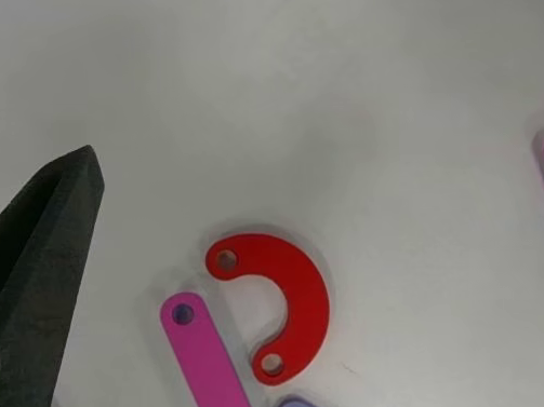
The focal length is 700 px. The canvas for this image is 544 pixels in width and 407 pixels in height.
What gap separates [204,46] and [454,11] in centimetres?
12.0

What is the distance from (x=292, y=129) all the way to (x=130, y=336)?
0.388 ft

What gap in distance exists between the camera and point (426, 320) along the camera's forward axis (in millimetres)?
314

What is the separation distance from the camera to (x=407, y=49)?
325 millimetres

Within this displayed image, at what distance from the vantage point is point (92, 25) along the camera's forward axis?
32.8cm

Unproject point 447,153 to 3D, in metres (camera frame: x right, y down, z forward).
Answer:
(0.082, -0.023, 0.321)

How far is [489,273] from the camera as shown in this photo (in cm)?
31.6

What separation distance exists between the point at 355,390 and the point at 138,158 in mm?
143

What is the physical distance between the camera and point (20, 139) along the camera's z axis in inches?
12.72

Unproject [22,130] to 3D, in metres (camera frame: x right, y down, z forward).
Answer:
(-0.112, -0.033, 0.323)

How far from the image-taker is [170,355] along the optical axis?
0.314m

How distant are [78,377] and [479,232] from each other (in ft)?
0.628

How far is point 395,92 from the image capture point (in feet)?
1.061

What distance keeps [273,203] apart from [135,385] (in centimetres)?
10.1

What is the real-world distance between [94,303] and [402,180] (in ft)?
0.490

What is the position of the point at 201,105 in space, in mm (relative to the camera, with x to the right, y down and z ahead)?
(-32, -45, 324)

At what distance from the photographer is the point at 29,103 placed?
32.5 centimetres

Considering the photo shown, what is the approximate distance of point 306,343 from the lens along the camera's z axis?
30.7 cm
